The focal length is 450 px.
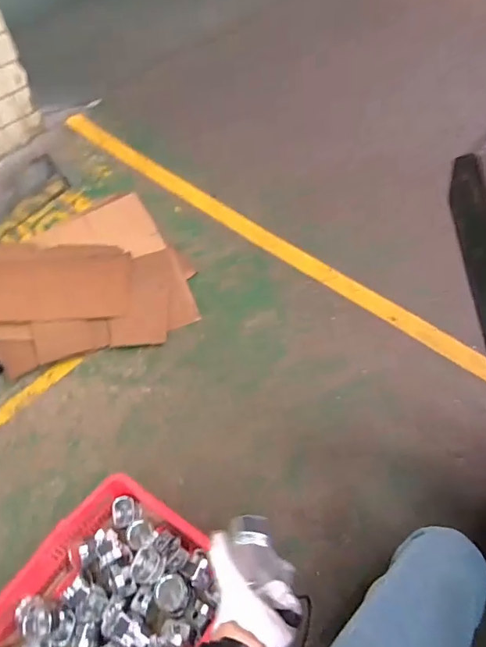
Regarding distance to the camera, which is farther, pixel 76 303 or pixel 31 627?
pixel 76 303

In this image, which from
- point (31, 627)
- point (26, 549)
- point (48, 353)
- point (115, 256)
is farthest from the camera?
point (115, 256)

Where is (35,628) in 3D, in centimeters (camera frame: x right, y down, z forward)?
(-46.5, 68.3, 90.9)

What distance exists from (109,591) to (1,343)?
0.93m

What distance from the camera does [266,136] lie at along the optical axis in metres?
2.60

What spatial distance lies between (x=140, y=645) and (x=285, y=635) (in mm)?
644

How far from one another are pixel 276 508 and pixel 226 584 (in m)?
0.69

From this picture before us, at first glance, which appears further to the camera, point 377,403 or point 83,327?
point 83,327

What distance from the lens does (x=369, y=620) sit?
517 mm

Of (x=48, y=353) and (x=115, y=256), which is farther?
(x=115, y=256)

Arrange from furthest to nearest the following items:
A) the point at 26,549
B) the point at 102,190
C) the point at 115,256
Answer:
the point at 102,190 > the point at 115,256 > the point at 26,549

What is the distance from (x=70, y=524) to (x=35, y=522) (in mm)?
228

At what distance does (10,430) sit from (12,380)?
7.75 inches

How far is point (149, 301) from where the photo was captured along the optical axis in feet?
5.30

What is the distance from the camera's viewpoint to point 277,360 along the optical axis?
156.0cm

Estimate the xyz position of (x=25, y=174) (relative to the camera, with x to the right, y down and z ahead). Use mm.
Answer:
(-1015, -686, 2116)

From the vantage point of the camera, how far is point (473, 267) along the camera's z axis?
2.065ft

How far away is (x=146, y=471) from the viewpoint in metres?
1.24

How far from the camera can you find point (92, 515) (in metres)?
1.06

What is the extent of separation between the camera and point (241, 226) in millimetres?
1948

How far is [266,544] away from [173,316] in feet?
3.67

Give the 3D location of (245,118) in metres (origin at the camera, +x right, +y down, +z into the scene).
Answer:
(0.006, -1.122, 2.630)

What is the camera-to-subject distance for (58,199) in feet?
6.63
